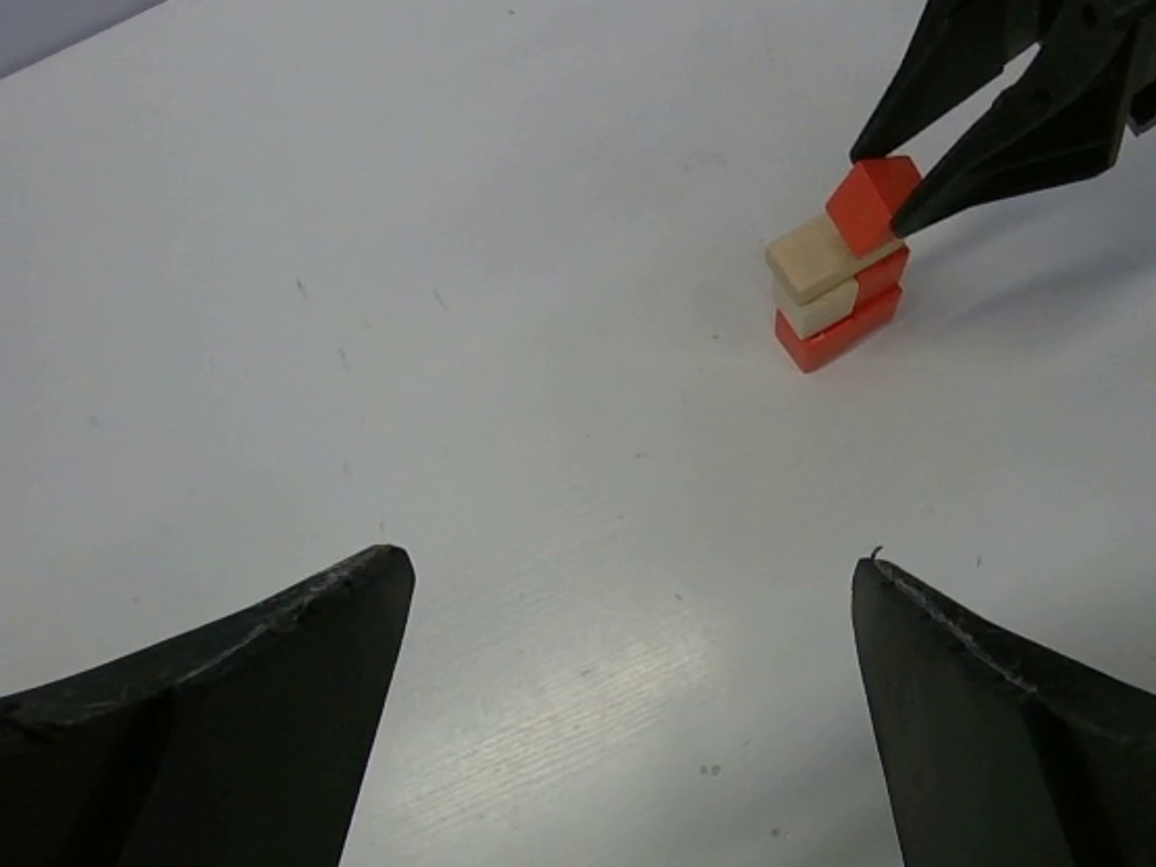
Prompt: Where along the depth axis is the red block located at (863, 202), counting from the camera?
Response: 32.9cm.

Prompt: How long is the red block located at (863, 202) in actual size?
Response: 3.7cm.

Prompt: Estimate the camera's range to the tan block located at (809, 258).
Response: 37.1cm.

